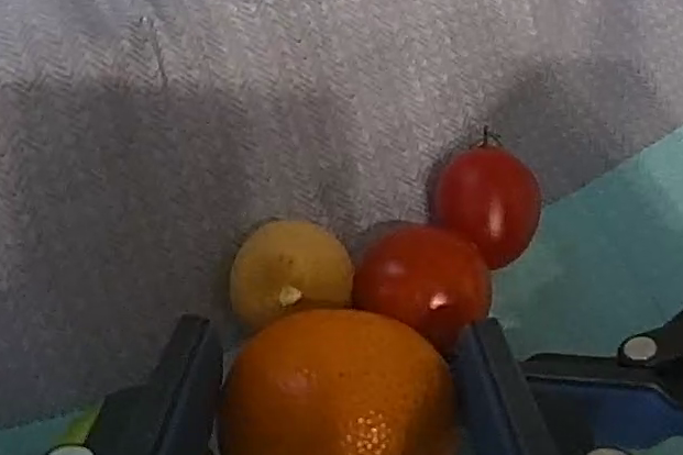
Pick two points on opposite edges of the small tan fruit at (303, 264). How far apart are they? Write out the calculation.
Physical span ≈ 2.6 cm
Edge pixels: (230, 285), (348, 253)
Span in pixels = √((348 − 230)² + (285 − 253)²) = 122 px
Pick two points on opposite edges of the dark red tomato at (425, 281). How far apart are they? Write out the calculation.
Physical span ≈ 2.9 cm
Edge pixels: (367, 251), (487, 313)
Span in pixels = √((487 − 367)² + (313 − 251)²) = 135 px
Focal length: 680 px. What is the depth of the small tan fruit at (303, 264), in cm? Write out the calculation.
Depth = focal length × physical span / span in pixels = 680 × 2.6 / 122 = 14.5 cm
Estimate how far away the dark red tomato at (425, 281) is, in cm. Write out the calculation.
Depth = focal length × physical span / span in pixels = 680 × 2.9 / 135 = 14.6 cm
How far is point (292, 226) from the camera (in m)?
0.145
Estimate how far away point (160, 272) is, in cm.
14.0
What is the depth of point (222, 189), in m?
0.151
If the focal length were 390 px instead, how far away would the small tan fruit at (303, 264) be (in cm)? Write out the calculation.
Depth = focal length × physical span / span in pixels = 390 × 2.6 / 122 = 8.3 cm
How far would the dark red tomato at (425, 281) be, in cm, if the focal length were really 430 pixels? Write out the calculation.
Depth = focal length × physical span / span in pixels = 430 × 2.9 / 135 = 9.2 cm
